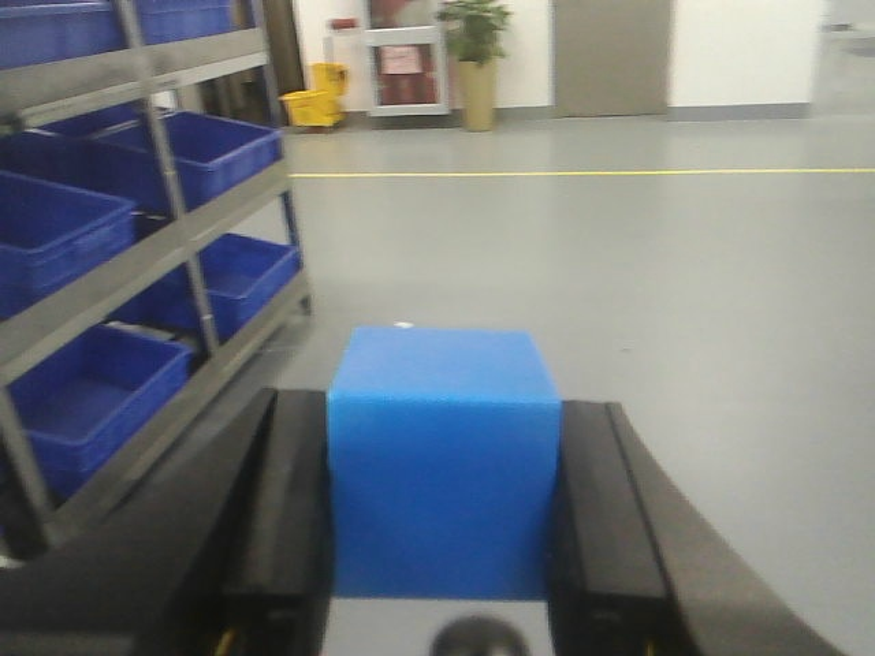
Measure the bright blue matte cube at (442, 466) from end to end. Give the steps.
Actual span ~ 4.3 cm
Edge pixels: (441, 598), (445, 330)
Apparent span = sqrt((445 - 441)**2 + (598 - 330)**2) = 268 px
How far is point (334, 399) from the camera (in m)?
0.097
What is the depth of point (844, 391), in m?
1.785
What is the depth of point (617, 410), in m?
0.109
